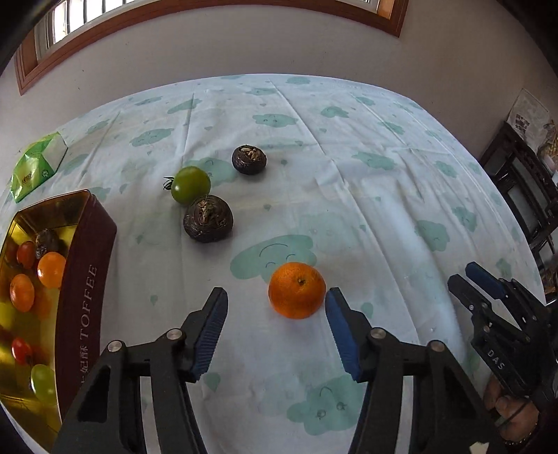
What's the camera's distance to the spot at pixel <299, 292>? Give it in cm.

12.8 cm

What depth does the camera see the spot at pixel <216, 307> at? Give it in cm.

9.1 cm

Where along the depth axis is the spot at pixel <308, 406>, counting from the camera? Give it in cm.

11.1 cm

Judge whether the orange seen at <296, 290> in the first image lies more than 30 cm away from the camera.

No

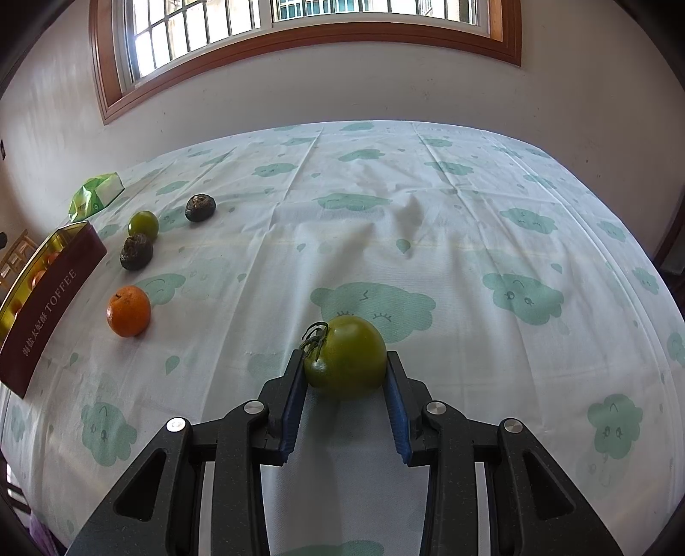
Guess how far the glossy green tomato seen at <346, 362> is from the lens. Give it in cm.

10.2 cm

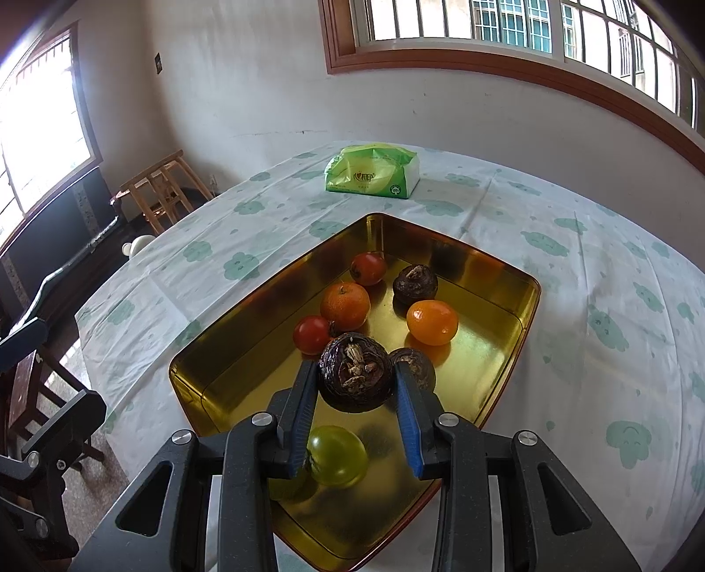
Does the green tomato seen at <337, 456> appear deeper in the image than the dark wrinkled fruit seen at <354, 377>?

Yes

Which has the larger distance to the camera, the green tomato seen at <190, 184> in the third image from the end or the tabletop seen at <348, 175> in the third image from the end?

The tabletop

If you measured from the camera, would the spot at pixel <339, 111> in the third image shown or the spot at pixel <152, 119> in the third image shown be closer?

The spot at pixel <339, 111> in the third image shown

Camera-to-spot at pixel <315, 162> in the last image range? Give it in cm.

55.1 cm

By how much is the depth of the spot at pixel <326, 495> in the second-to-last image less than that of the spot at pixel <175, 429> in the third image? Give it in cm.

8.1 cm

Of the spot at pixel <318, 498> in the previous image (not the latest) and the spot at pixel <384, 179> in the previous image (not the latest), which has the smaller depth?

The spot at pixel <318, 498> in the previous image (not the latest)

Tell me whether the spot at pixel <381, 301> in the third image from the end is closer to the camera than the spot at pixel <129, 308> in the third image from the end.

No

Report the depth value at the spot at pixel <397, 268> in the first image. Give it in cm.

17.4 cm

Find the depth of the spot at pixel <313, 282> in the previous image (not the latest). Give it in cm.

17.2 cm

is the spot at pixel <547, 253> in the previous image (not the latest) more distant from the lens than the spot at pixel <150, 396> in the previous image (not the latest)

Yes

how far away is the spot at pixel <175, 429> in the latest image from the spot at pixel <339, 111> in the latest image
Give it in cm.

106.6 cm

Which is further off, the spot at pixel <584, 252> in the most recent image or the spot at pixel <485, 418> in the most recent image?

The spot at pixel <584, 252> in the most recent image

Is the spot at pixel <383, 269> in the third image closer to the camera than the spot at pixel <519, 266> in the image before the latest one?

No

